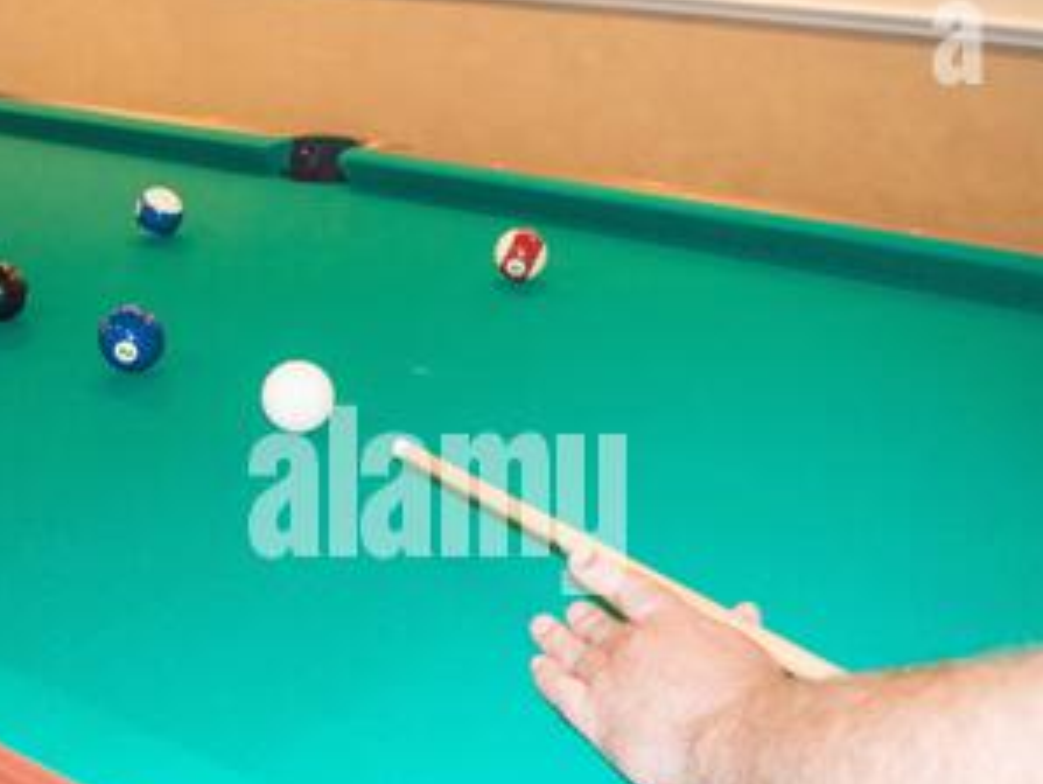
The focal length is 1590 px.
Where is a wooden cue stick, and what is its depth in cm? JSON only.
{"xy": [586, 540], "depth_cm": 99.2}
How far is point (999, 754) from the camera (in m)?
0.659
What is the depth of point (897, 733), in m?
0.699
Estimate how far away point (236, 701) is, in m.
0.872
